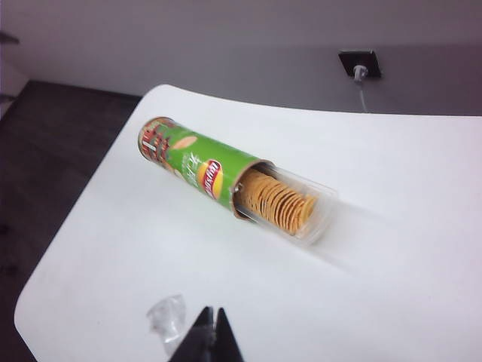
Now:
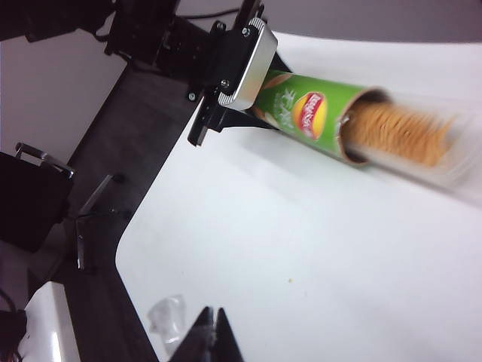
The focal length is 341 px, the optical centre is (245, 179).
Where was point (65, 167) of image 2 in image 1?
out of view
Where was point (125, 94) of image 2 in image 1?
[9, 136]
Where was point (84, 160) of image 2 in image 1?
out of view
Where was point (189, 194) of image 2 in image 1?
[102, 238]
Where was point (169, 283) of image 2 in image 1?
[83, 332]
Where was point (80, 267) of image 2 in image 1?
out of view
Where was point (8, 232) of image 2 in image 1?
out of view
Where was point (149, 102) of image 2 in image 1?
[39, 145]
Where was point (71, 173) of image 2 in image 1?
out of view
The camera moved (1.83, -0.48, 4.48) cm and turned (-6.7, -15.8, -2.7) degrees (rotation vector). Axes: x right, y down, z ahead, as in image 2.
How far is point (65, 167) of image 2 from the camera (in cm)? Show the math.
In image 1: out of view, so can't triangulate
Depth ≈ 229.4 cm
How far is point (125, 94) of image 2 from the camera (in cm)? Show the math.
In image 1: (9, 136)
Lens distortion: small
With the camera's turn undone = (9, 136) rotated by (6.7, 15.8, 2.7) degrees = (128, 95)
Shift in x = 128 − 125 = 3 px, too small to triangulate
Depth ≈ 320.1 cm
